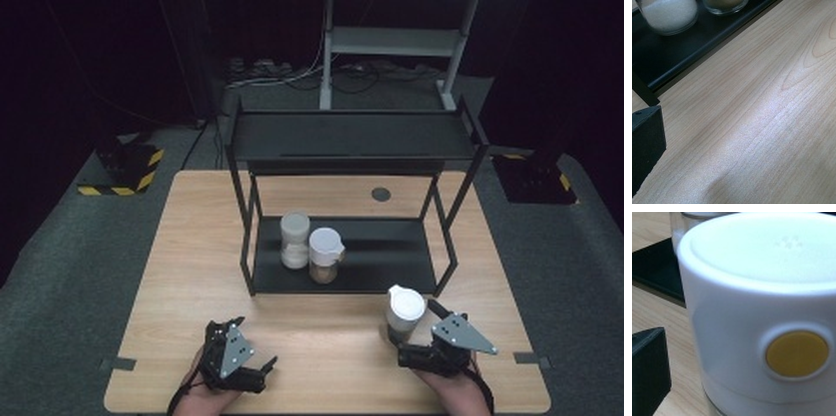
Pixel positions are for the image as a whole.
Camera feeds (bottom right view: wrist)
<question>Distance to the surface at (658, 217) exceeds distance to the lid at (789, 294) by how much?</question>
<answer>48.6 cm</answer>
<question>Ranking the surface at (761, 328) and the surface at (727, 409) by distance from the camera, which comes out farther?</question>
<answer>The surface at (727, 409)</answer>
<question>The surface at (685, 315) and the surface at (700, 257): which of them is farther from the lens?</question>
<answer>The surface at (685, 315)</answer>
<question>What's the camera's distance to the surface at (750, 389)?</question>
<answer>6.9 cm</answer>
